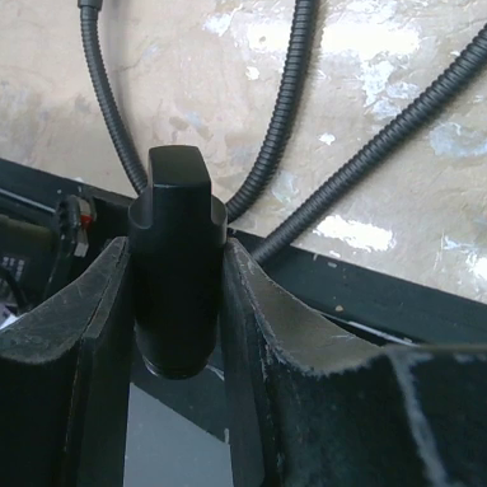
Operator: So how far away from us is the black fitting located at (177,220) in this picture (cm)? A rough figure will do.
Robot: The depth is 12 centimeters.
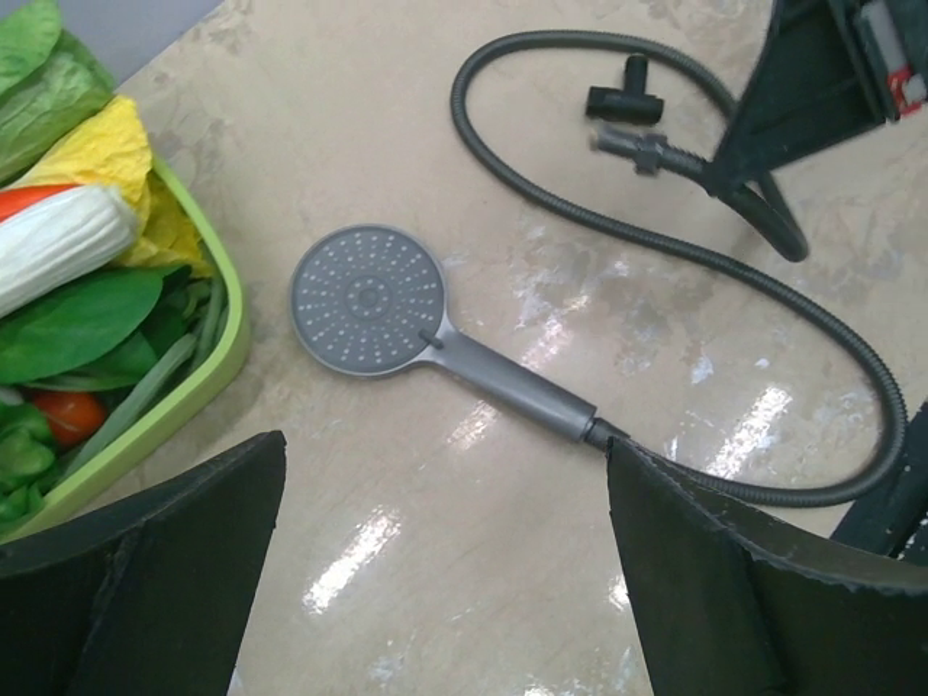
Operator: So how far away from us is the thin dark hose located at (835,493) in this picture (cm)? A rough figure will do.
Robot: The depth is 40 centimeters.
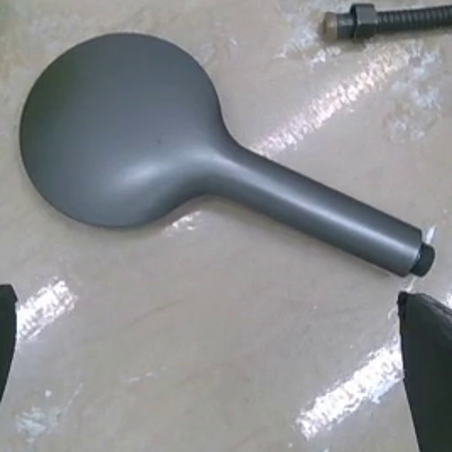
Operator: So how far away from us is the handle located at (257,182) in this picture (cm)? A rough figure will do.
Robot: The depth is 37 centimeters.
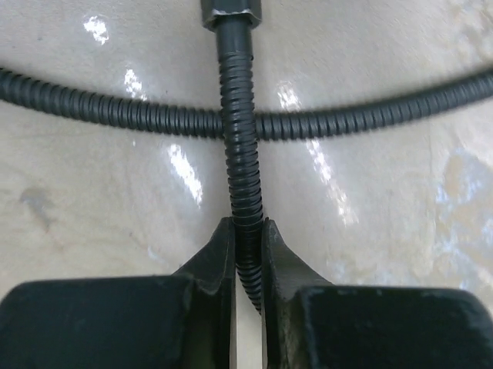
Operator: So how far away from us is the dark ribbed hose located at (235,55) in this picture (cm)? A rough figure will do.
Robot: The depth is 12 centimeters.
